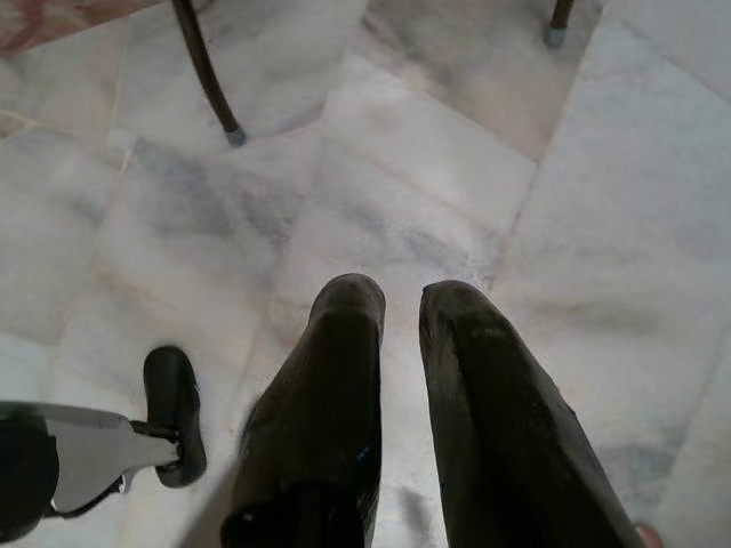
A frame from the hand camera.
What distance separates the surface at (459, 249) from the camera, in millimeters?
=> 629 millimeters.
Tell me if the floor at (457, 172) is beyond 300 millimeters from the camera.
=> yep
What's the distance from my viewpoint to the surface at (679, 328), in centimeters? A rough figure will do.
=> 62 centimeters from the camera.
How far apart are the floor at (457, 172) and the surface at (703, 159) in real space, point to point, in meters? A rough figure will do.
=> Close to 0.34 meters.
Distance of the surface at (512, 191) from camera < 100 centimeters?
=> yep
